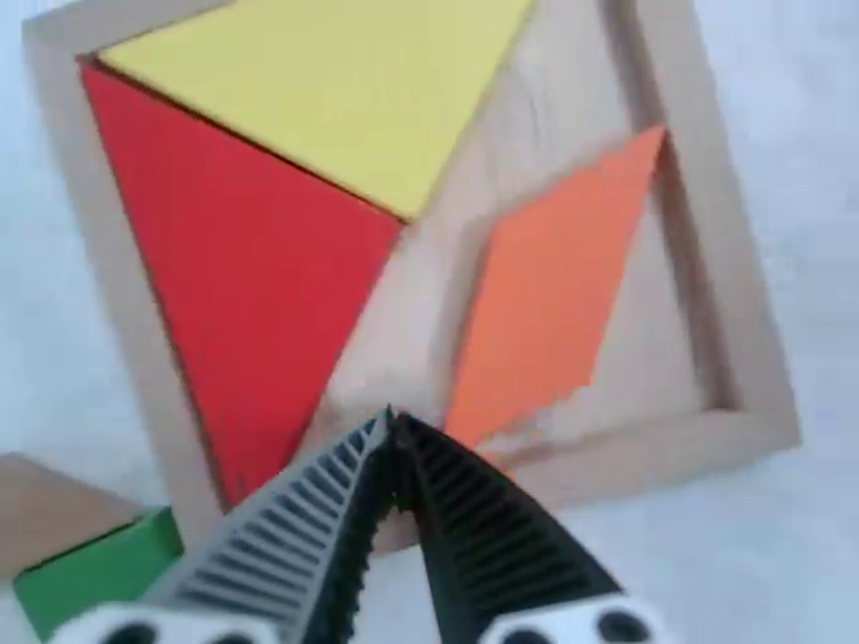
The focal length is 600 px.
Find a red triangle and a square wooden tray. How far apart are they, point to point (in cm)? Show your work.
Red triangle: at (263, 258), depth ~ 11.7 cm
Square wooden tray: at (690, 396), depth ~ 11.8 cm
Gap in the image plane ~ 8.7 cm
Depth gap = 11.8 - 11.7 = 0.1 cm
Straight-line distance = sqrt(gap in the image plane**2 + depth gap**2) = sqrt(8.7**2 + 0.1**2) = 8.7 cm
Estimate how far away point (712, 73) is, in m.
0.113
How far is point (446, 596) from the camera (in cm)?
8.5
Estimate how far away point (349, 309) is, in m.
0.116
